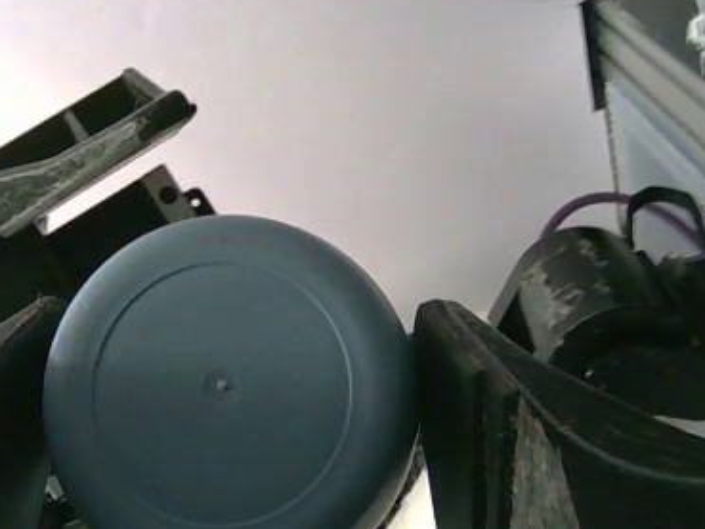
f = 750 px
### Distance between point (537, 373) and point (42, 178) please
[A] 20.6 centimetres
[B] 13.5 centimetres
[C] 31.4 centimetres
[B] 13.5 centimetres

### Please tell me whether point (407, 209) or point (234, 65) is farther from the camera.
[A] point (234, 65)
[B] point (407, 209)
[B] point (407, 209)

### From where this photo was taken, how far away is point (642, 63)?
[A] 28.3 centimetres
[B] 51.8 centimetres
[B] 51.8 centimetres

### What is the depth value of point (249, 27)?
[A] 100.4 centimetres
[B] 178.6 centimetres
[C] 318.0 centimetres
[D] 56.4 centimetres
[D] 56.4 centimetres

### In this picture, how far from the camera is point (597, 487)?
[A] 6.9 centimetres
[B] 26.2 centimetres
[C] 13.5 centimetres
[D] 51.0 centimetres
[A] 6.9 centimetres

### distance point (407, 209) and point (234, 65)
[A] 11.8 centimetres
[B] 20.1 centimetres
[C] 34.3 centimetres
[B] 20.1 centimetres

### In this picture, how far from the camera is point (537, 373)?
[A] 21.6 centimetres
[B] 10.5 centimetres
[B] 10.5 centimetres

